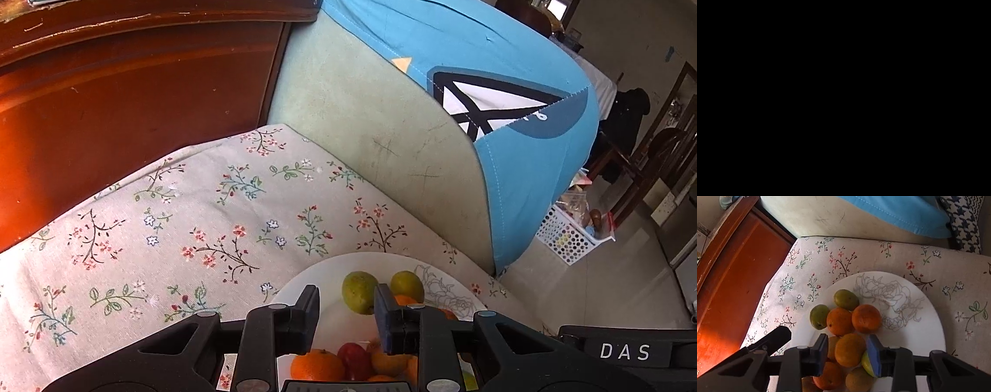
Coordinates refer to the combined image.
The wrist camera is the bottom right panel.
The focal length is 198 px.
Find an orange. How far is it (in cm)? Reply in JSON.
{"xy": [850, 349], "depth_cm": 18.7}
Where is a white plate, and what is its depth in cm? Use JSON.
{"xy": [915, 315], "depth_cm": 18.5}
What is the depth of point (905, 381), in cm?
6.6
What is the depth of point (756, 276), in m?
0.391
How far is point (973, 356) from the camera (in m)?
0.144
